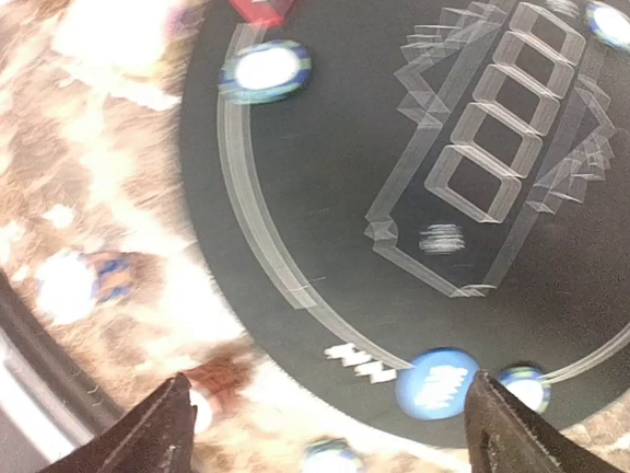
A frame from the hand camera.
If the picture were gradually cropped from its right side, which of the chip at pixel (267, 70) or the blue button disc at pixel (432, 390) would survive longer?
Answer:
The chip
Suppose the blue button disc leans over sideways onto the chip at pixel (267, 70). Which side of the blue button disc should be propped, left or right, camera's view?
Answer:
Left
